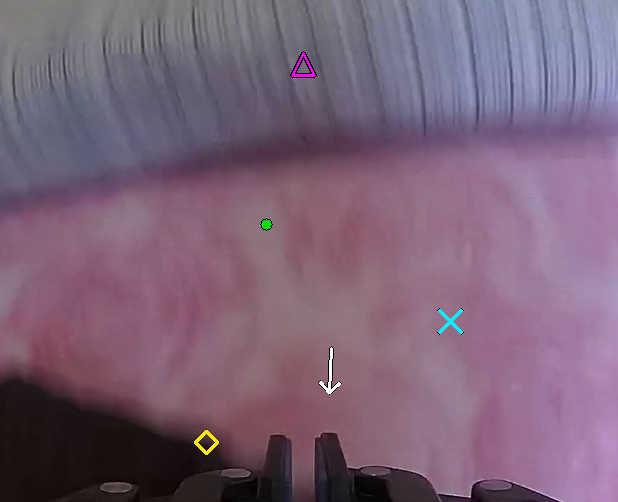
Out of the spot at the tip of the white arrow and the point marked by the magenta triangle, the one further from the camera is the point marked by the magenta triangle.
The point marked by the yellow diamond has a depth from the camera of 20.3 centimeters.
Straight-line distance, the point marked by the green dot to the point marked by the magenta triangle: 9.1 centimeters.
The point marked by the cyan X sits 21.9 centimeters from the camera.
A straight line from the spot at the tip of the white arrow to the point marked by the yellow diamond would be 5.2 centimeters long.
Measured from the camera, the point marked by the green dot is 28.2 centimeters away.
